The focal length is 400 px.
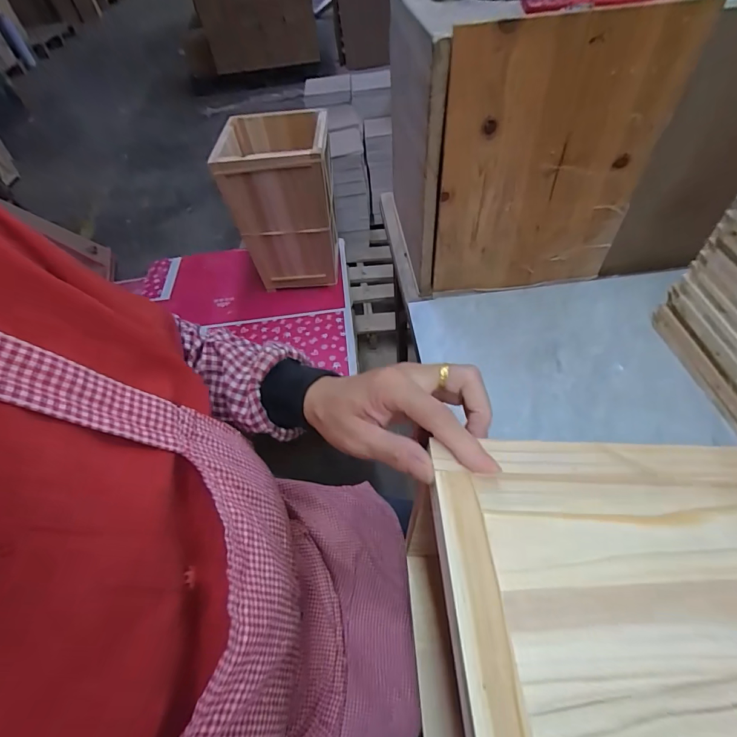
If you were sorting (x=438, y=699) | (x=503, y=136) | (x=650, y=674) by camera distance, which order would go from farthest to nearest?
1. (x=503, y=136)
2. (x=438, y=699)
3. (x=650, y=674)

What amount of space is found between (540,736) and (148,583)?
0.187 m

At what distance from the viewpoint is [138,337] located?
0.258m

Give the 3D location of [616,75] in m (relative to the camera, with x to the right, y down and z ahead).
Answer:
(0.283, -0.333, 0.457)

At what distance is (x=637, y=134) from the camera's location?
20.25 inches

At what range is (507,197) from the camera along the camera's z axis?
0.571m

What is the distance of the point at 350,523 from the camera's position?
58.2 cm

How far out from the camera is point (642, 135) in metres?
0.517

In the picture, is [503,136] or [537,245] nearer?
[503,136]

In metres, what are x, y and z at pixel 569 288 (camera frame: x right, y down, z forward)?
(0.343, -0.137, 0.685)

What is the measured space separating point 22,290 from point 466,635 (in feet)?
0.934

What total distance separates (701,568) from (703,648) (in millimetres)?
42

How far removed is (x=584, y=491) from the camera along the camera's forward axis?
0.821 feet

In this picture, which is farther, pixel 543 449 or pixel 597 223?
pixel 597 223

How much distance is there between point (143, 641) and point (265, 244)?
3.175 ft

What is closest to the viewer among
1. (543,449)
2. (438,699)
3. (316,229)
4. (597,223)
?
(543,449)

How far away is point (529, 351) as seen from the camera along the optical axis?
0.605 m

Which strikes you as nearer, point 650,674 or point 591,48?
point 650,674

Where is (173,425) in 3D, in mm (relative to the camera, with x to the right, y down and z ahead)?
(-120, 35, 246)

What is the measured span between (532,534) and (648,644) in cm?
7.0

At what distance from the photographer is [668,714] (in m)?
0.186

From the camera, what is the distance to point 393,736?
0.483 m

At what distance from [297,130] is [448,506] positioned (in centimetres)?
104.9
